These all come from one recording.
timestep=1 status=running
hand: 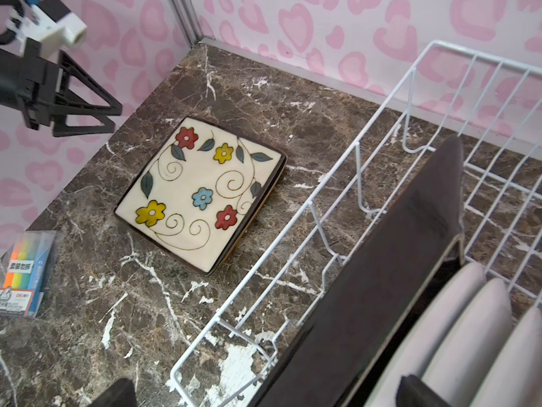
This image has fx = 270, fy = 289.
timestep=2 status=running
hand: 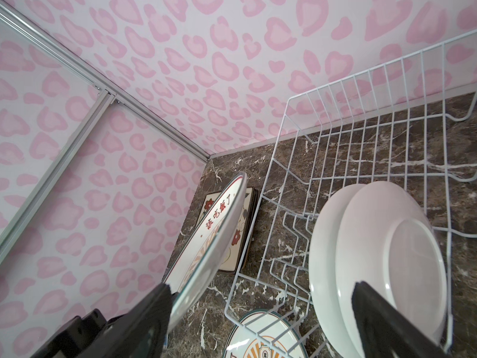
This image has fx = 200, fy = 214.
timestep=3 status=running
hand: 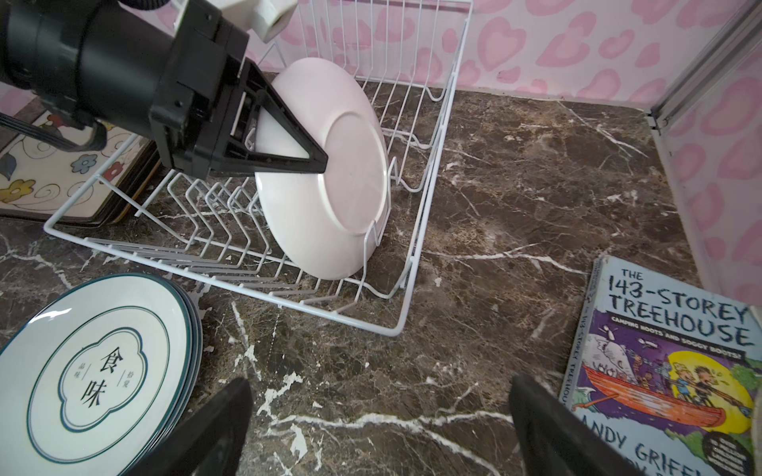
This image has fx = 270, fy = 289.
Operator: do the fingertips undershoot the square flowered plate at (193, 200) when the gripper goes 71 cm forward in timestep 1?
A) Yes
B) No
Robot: B)
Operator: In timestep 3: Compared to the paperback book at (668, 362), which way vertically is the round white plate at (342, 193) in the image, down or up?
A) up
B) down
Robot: A)
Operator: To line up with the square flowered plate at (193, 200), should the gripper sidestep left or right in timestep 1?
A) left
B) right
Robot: A)
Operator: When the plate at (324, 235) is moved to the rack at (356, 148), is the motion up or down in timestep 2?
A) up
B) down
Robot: A)
